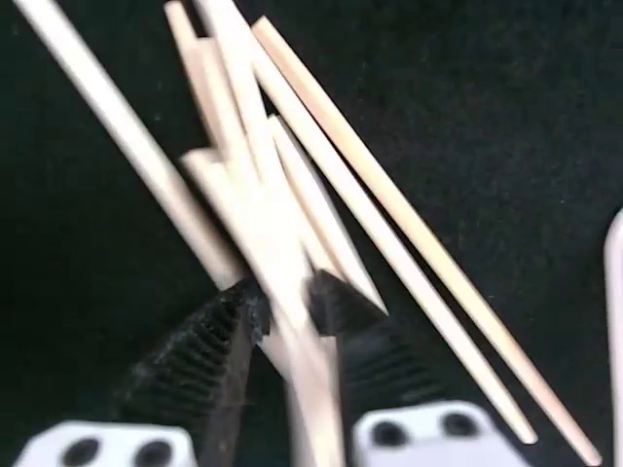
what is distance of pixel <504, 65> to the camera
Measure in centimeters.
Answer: Estimated at 11.6 cm.
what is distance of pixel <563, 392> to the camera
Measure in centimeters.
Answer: Roughly 15.9 cm.
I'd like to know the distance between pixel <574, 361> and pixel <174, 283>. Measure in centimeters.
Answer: They're about 13.8 cm apart.
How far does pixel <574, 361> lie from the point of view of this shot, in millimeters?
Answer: 155 mm or so.
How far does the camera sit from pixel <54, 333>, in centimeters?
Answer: 12.8 cm.
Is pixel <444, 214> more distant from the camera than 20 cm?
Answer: no
